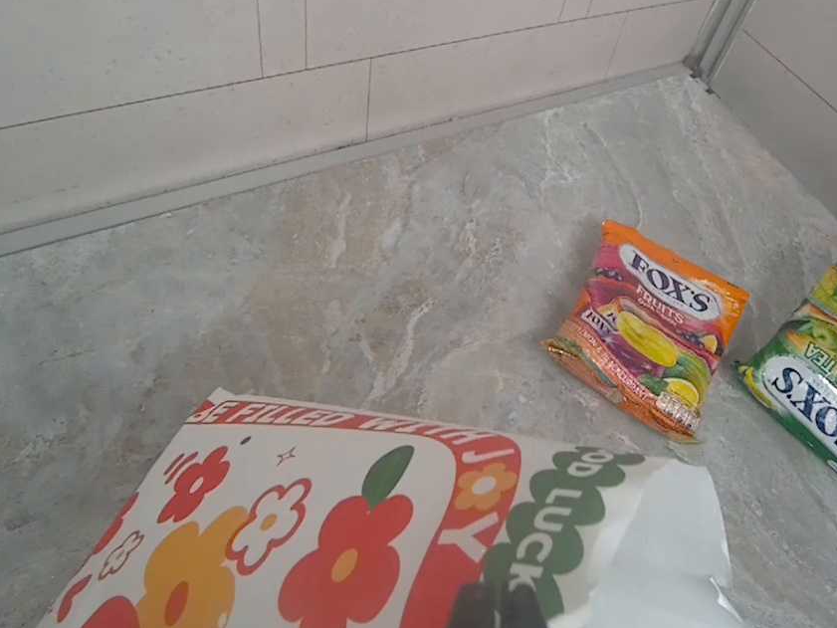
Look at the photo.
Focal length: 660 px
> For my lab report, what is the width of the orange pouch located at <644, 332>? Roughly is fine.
About 121 mm across.
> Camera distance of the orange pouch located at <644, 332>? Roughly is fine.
The depth is 529 mm.
